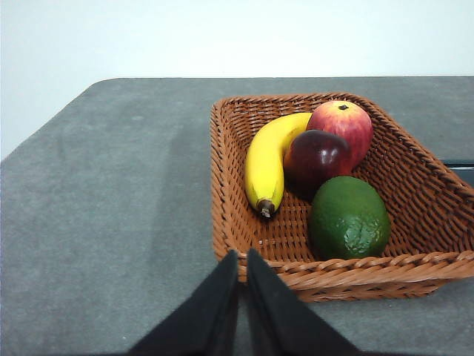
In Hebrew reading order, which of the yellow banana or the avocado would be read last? The yellow banana.
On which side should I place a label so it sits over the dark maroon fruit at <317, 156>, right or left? Right.
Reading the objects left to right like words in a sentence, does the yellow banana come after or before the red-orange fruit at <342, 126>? Before.
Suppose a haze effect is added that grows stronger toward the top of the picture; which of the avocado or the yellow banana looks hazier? The yellow banana.
